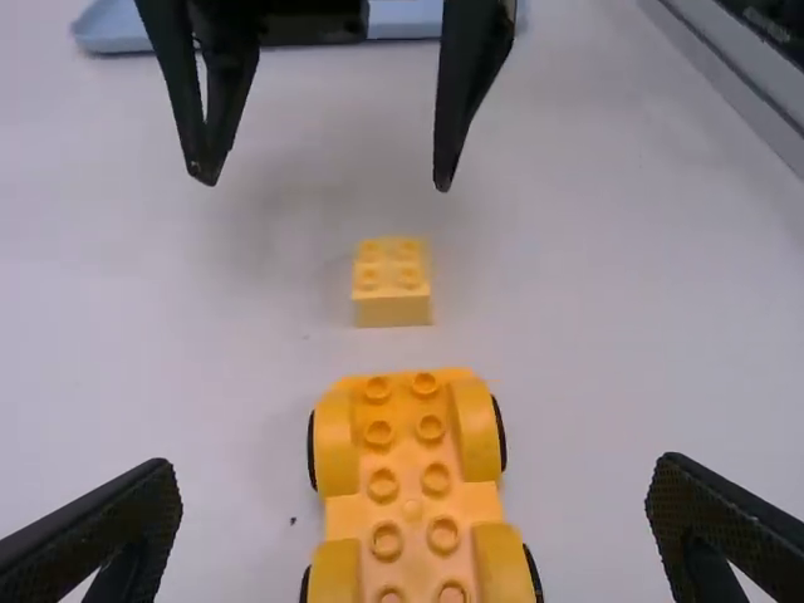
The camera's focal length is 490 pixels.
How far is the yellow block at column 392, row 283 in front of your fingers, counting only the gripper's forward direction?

Something like 11.9 centimetres.

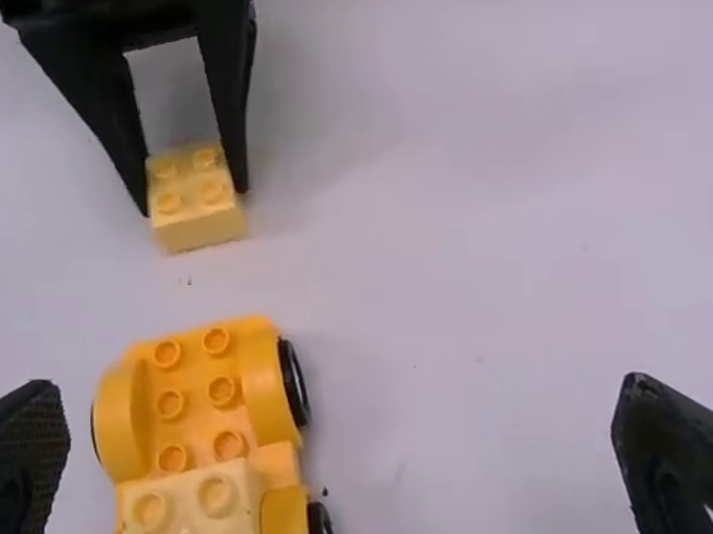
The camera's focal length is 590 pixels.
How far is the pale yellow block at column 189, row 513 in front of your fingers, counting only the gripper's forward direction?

Something like 2.4 centimetres.

